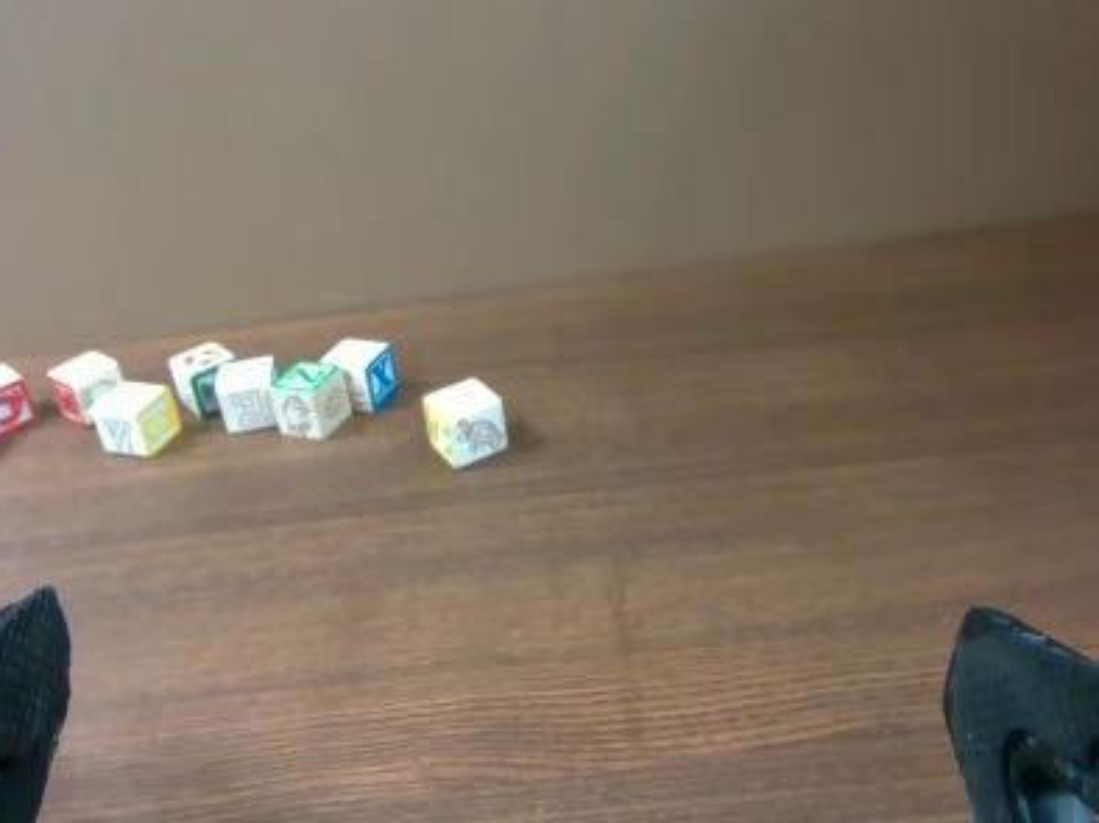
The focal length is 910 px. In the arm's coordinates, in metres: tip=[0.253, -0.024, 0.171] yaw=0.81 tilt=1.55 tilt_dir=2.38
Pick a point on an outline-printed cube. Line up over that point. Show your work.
Outline-printed cube: at (311, 400)
Going straight down, the gripper lands: below the picture
Offset right in the picture ~ -0.126 m
Offset up in the picture ~ 0.344 m
Picture right, in the arm's axes = (cos(yaw), sin(yaw)) = (cos(0.81), sin(0.81)) = (0.689, 0.724)
Picture up, in the arm's axes = (-sin(yaw), cos(yaw)) = (-0.724, 0.689)
Move = offset right * picture right + offset up * picture up = -0.126 * (0.689, 0.724) + 0.344 * (-0.724, 0.689) = (-0.336, 0.146) m
New position = tip + move = (0.253, -0.024) + (-0.336, 0.146) = (-0.083, 0.122) m
Length of the move = sqrt((-0.336)**2 + 0.146**2) = 0.366 m
Lined up already (within 0.02 m)? 0.366 >= 0.02, so no
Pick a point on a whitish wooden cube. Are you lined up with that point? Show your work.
Whitish wooden cube: at (467, 417)
Going straight down, the gripper lands: below the picture
Offset right in the picture ~ -0.040 m
Offset up in the picture ~ 0.309 m
Picture right, in the arm's axes = (cos(yaw), sin(yaw)) = (cos(0.81), sin(0.81)) = (0.689, 0.724)
Picture up, in the arm's axes = (-sin(yaw), cos(yaw)) = (-0.724, 0.689)
Move = offset right * picture right + offset up * picture up = -0.040 * (0.689, 0.724) + 0.309 * (-0.724, 0.689) = (-0.251, 0.184) m
New position = tip + move = (0.253, -0.024) + (-0.251, 0.184) = (0.002, 0.160) m
Length of the move = sqrt((-0.251)**2 + 0.184**2) = 0.311 m
Lined up (within 0.02 m)? 0.311 >= 0.02, so no
